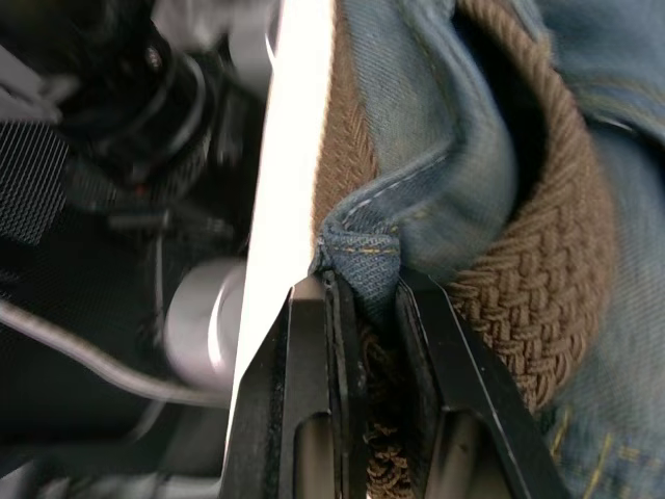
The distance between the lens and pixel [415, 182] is 0.088 m.
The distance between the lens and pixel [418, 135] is 0.097 m.
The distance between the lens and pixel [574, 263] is 0.076 m.
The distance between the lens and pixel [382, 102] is 0.108 m.
